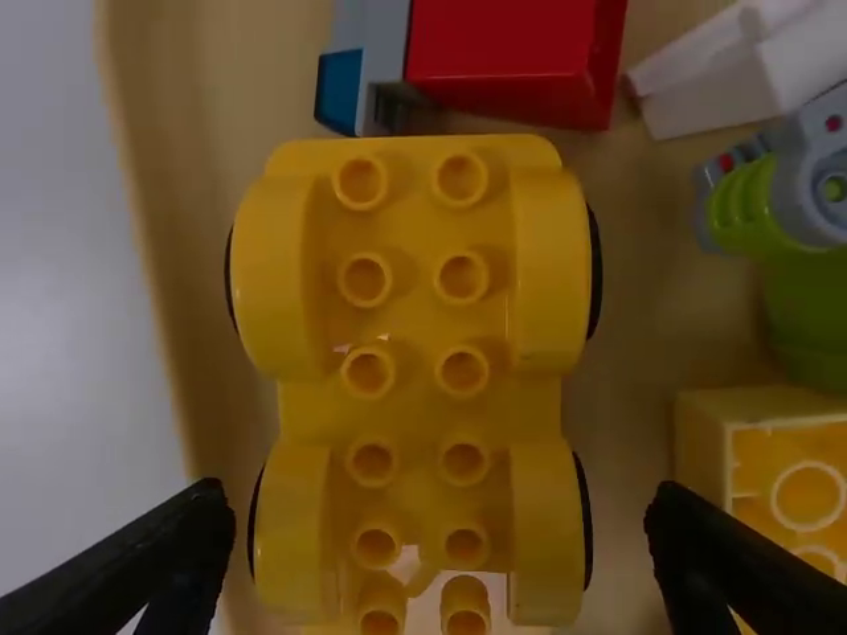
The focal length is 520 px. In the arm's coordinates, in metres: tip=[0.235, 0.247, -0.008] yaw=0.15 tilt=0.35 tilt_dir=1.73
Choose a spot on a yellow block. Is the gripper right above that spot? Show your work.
Yellow block: at (410, 274)
Going straight down, the gripper lands at: (437, 509)
Gap right in the image ≈ -0.005 m
Gap up in the image ≈ 0.043 m
Image right, in the arm's axes = (cos(yaw), sin(yaw)) = (cos(0.15), sin(0.15)) = (0.989, 0.149)
Image up, in the arm's axes = (-sin(yaw), cos(yaw)) = (-0.149, 0.989)
Move = gap right × image right + gap up × image up = -0.005 × (0.989, 0.149) + 0.043 × (-0.149, 0.989) = (-0.011, 0.042) m
Goal = tip + move = (0.235, 0.247) + (-0.011, 0.042) = (0.224, 0.289) m
Distance to move = √((-0.011)² + 0.042²) = 0.043 m
Lined up (within 0.02 m)? 0.043 ≥ 0.02, so no
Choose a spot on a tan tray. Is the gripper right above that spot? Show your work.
Tan tray: at (209, 78)
Going straight down, the gripper lands at: (437, 509)
Gap right in the image ≈ -0.047 m
Gap up in the image ≈ 0.083 m
Image right, in the arm's axes = (cos(yaw), sin(yaw)) = (cos(0.15), sin(0.15)) = (0.989, 0.149)
Image up, in the arm's axes = (-sin(yaw), cos(yaw)) = (-0.149, 0.989)
Move = gap right × image right + gap up × image up = -0.047 × (0.989, 0.149) + 0.083 × (-0.149, 0.989) = (-0.059, 0.075) m
Goal = tip + move = (0.235, 0.247) + (-0.059, 0.075) = (0.176, 0.322) m
Distance to move = √((-0.059)² + 0.075²) = 0.095 m
Lined up (within 0.02 m)? 0.095 ≥ 0.02, so no
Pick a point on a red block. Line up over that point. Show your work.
Red block: at (522, 60)
Going straight down, the gripper lands at: (437, 509)
Gap right in the image ≈ 0.012 m
Gap up in the image ≈ 0.075 m
Image right, in the arm's axes = (cos(yaw), sin(yaw)) = (cos(0.15), sin(0.15)) = (0.989, 0.149)
Image up, in the arm's axes = (-sin(yaw), cos(yaw)) = (-0.149, 0.989)
Move = gap right × image right + gap up × image up = 0.012 × (0.989, 0.149) + 0.075 × (-0.149, 0.989) = (0.001, 0.076) m
Goal = tip + move = (0.235, 0.247) + (0.001, 0.076) = (0.236, 0.323) m
Distance to move = √(0.001² + 0.076²) = 0.076 m
Already lined up (within 0.02 m)? 0.076 ≥ 0.02, so no
